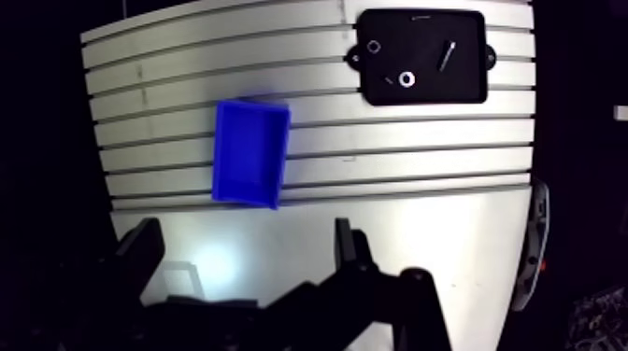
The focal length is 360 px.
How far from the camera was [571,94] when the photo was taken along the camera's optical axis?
1.381 m

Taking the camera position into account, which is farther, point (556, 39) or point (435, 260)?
point (556, 39)

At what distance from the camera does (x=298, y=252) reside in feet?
2.055

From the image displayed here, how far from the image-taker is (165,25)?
1.672ft

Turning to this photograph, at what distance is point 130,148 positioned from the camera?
23.03 inches

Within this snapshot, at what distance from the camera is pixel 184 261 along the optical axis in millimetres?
648

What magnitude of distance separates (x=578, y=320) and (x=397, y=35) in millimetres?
2273

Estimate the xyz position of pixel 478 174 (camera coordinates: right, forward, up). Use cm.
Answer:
(29.3, 57.4, 1.9)

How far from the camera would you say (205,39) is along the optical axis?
1.698 ft

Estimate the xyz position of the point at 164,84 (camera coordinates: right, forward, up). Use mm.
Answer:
(-241, 544, 167)

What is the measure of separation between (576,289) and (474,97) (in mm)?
2051

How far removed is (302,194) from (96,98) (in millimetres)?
416

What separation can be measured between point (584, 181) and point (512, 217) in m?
1.463

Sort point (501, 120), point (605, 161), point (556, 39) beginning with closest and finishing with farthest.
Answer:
point (501, 120) → point (556, 39) → point (605, 161)

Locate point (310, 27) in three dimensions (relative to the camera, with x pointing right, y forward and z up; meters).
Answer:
(0.001, 0.512, 0.242)

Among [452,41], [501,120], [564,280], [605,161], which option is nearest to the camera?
[452,41]

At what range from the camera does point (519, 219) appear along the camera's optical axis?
58.4cm

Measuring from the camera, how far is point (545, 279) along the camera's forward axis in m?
1.729

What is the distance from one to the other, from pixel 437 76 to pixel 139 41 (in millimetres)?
491

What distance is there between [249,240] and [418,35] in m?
0.443

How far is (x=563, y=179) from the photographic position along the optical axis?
5.016 ft

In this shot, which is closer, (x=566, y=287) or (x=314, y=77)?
(x=314, y=77)
